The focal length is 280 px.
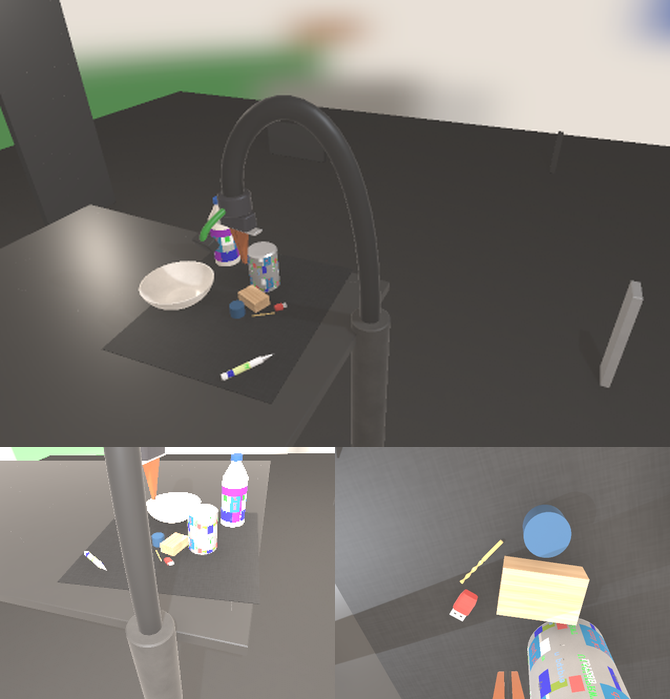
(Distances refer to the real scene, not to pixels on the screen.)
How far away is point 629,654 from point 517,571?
5.98 inches

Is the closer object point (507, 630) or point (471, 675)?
point (507, 630)

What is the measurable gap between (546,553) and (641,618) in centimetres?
12.3

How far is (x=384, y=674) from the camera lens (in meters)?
0.309

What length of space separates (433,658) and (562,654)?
0.141 m

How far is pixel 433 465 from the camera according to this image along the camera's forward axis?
0.216 meters

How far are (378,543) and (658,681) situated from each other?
1.004ft

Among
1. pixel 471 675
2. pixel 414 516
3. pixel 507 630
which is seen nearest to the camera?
pixel 414 516

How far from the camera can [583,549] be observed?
0.783ft

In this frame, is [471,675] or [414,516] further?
[471,675]

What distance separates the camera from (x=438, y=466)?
21.6 centimetres

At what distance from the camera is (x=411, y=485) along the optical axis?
0.223 metres

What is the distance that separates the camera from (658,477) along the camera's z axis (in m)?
0.213

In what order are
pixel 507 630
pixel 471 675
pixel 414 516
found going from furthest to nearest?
pixel 471 675 → pixel 507 630 → pixel 414 516

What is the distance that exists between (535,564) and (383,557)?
0.133m

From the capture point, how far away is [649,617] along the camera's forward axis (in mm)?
263

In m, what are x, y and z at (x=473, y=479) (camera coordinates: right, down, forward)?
(-0.022, -0.072, 0.219)

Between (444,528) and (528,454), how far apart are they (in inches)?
3.46

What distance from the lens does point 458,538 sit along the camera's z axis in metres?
0.239

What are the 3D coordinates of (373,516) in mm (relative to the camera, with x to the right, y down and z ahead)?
(-106, -46, 235)

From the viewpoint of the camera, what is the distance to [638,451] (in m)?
0.206

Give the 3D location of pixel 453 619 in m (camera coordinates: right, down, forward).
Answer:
(-0.048, 0.045, 0.274)
